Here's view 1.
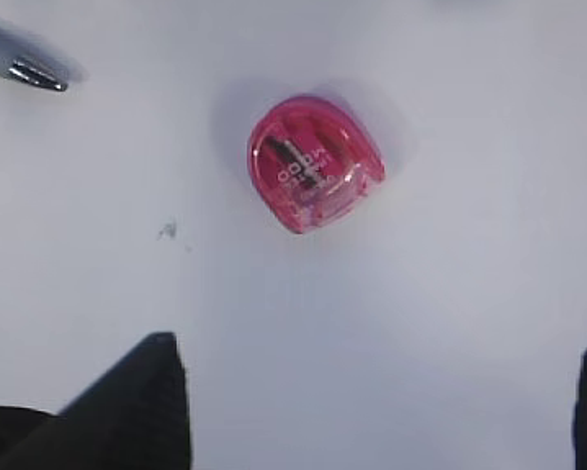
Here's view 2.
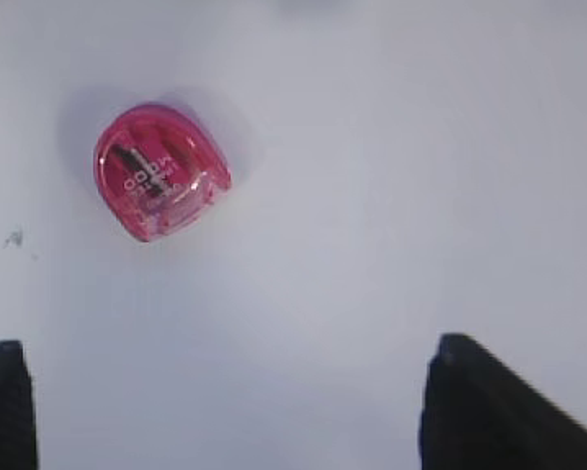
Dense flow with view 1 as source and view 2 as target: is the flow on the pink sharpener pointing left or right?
left
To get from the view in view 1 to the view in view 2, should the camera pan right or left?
right
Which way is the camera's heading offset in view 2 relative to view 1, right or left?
right
